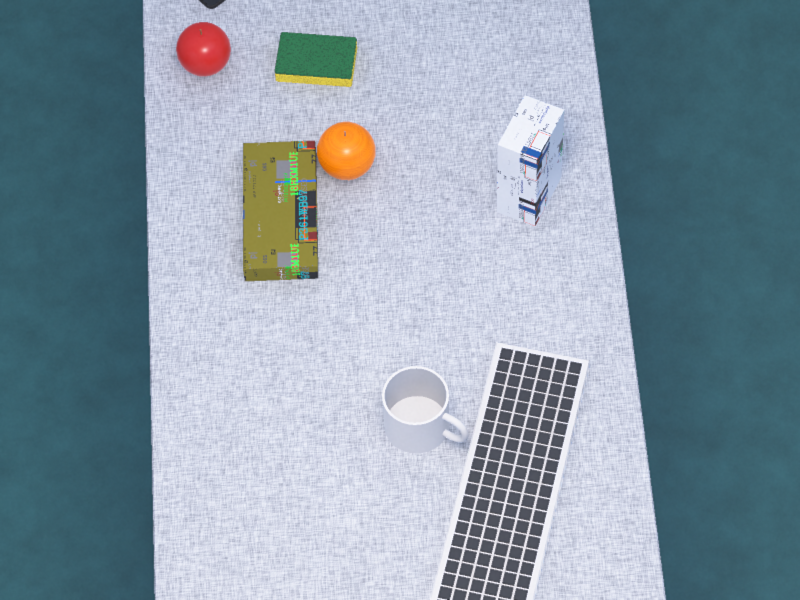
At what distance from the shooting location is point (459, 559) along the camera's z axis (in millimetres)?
3392

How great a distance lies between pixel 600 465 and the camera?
3475 mm

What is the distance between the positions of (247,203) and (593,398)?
558mm

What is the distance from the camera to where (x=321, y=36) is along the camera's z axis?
381.3 cm

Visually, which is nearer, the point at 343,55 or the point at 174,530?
the point at 174,530

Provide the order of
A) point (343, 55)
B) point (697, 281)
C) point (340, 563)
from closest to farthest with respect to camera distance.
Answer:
point (340, 563) < point (343, 55) < point (697, 281)

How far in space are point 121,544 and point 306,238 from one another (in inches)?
36.28

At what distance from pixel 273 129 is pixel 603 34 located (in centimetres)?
123.6

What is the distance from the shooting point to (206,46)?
375.7 cm

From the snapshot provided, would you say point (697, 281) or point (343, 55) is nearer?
point (343, 55)

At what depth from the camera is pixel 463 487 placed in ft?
11.312

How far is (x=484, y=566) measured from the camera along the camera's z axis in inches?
133.43

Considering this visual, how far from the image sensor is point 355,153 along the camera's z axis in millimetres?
3658

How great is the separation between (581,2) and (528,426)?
719 mm

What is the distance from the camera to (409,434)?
11.306ft

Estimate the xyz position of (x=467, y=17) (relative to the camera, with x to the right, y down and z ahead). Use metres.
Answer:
(0.099, -0.415, 3.856)

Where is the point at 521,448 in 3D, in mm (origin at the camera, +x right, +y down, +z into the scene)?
(161, 196, 3472)
